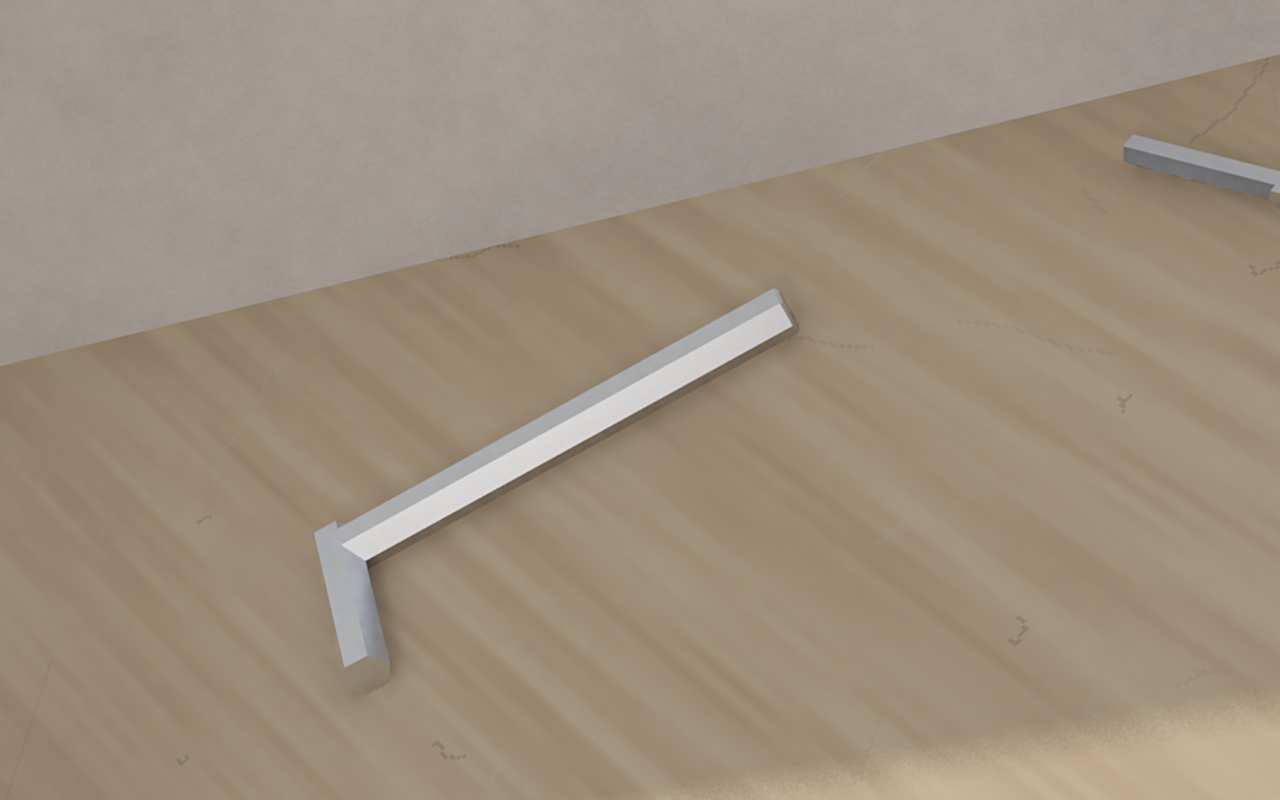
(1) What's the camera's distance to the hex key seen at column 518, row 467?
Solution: 56.2 cm
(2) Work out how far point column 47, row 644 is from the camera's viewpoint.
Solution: 59.4 cm
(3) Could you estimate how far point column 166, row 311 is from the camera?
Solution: 63.5 cm
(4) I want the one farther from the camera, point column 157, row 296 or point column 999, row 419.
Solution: point column 157, row 296
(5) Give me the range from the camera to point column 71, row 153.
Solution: 60.9 cm
